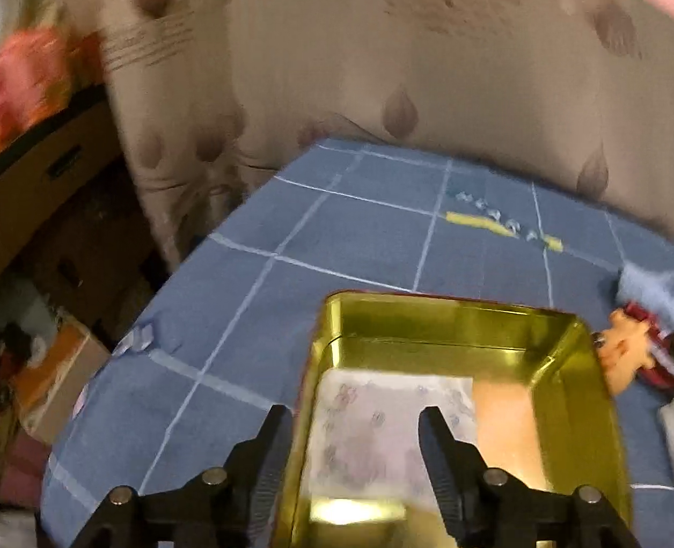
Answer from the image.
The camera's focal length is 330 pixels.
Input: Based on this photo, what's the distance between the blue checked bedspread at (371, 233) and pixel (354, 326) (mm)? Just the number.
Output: 129
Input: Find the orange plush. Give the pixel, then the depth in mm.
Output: (623, 346), 151 millimetres
